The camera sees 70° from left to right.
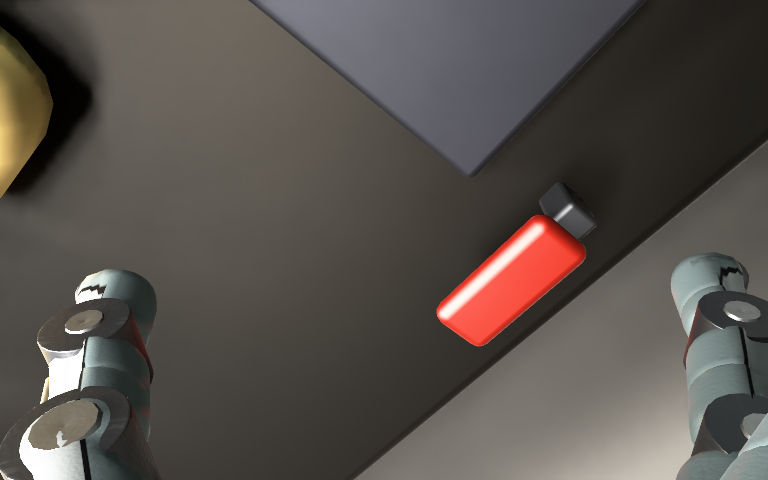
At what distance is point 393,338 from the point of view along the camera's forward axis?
380 millimetres

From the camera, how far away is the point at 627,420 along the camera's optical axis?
592 mm

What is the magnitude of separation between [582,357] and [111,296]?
0.68m

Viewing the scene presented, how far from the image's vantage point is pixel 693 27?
27.8 centimetres

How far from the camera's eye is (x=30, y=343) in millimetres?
398

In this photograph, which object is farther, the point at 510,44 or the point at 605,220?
the point at 605,220

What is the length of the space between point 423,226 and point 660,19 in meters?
0.17

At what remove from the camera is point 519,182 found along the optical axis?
322 millimetres

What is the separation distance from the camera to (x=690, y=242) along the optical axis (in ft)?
2.21

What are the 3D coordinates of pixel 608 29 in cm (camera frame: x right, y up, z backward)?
(10.8, 10.1, -26.4)

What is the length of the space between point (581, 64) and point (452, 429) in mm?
683

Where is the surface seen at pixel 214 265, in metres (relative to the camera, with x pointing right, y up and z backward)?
(-0.111, -0.017, -0.359)

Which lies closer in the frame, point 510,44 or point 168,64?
point 510,44

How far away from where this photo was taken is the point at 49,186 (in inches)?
13.29

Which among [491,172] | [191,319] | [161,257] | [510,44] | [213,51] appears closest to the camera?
[510,44]

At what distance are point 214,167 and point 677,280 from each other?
0.27m

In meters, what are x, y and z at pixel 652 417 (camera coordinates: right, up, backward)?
(0.277, -0.183, -0.569)

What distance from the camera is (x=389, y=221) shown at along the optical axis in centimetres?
33.8

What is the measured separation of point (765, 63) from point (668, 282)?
430 millimetres

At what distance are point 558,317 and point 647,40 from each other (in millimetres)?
569

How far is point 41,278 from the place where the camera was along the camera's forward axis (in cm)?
37.0

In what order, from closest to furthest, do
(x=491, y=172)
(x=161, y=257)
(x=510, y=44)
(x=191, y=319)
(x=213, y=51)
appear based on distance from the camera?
(x=510, y=44), (x=213, y=51), (x=491, y=172), (x=161, y=257), (x=191, y=319)

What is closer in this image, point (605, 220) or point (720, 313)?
point (720, 313)
